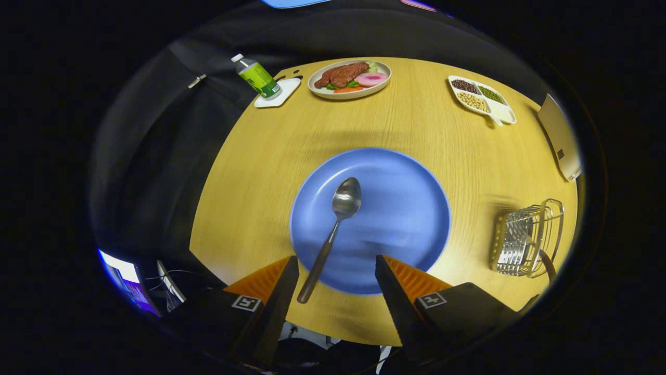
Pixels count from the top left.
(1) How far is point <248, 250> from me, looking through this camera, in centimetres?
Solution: Its depth is about 25.2 cm.
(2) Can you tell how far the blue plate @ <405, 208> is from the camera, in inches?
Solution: I'd estimate 7.9 in.
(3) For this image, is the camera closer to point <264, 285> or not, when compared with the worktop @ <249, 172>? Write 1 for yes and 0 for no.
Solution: 1
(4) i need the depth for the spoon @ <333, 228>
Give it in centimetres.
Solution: Approximately 21.4 cm.
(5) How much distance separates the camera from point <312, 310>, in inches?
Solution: Estimated at 7.4 in.
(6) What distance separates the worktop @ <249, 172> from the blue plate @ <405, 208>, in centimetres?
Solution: It's about 29.1 cm.
